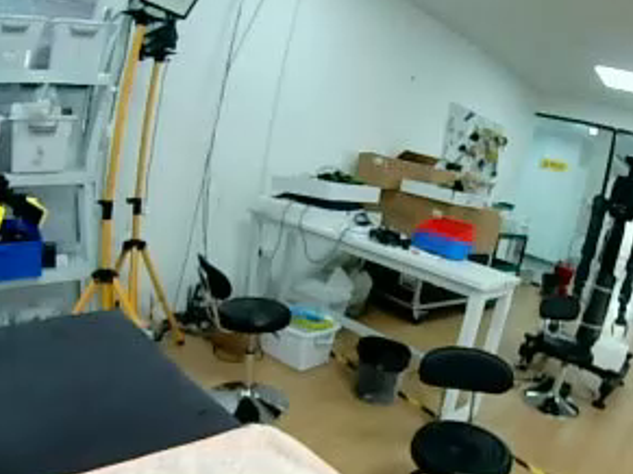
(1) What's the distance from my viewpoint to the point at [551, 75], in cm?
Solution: I'd estimate 357.1 centimeters.
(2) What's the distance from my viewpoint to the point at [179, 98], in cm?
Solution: I'd estimate 223.2 centimeters.
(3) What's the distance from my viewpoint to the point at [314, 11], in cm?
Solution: I'd estimate 258.3 centimeters.
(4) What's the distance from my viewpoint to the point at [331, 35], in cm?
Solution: I'd estimate 270.1 centimeters.
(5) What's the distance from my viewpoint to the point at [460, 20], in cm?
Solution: I'd estimate 313.4 centimeters.
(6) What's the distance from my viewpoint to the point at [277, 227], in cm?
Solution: I'd estimate 271.0 centimeters.
